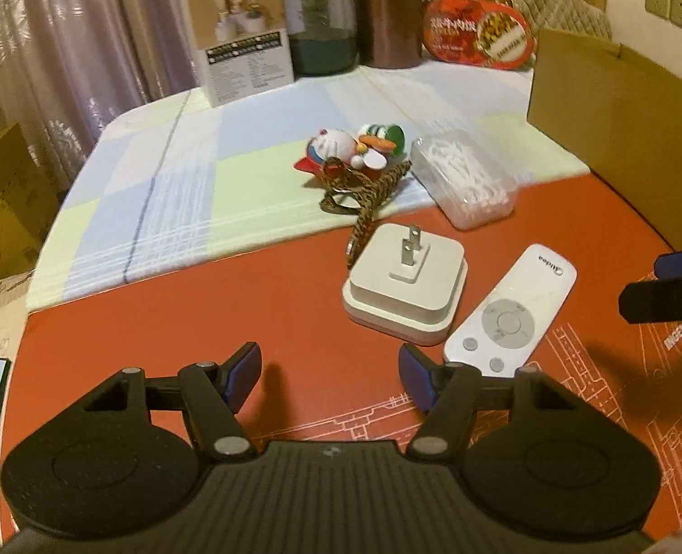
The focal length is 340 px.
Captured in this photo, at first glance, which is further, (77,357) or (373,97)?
(373,97)

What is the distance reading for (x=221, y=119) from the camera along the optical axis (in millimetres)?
390

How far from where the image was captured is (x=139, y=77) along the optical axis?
0.99m

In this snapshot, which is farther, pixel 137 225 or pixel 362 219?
pixel 137 225

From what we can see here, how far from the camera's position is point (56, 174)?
112.5cm

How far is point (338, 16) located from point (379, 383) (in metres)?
0.50

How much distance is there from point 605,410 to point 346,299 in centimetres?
16.9

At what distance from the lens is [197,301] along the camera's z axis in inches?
8.31

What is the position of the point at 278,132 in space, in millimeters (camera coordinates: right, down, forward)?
(-69, -160, 347)

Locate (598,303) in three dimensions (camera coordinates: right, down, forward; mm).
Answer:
(178, 20, 184)

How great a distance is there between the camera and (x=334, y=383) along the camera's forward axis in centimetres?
17.2

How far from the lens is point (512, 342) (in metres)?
0.16

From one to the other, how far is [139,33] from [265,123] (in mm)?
1059

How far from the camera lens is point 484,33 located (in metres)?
0.44

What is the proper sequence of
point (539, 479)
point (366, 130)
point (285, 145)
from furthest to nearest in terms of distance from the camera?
point (285, 145), point (366, 130), point (539, 479)

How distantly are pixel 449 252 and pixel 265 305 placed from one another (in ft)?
0.38

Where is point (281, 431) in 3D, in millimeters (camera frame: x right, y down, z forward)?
(-29, 78, 156)

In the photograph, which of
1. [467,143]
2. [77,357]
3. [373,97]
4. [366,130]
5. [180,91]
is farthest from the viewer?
[180,91]

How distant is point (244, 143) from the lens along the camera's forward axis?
1.114 feet

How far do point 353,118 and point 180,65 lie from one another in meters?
1.12

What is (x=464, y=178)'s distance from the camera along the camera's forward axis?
237 mm

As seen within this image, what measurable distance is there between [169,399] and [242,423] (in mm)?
82

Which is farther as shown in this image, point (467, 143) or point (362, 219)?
point (467, 143)
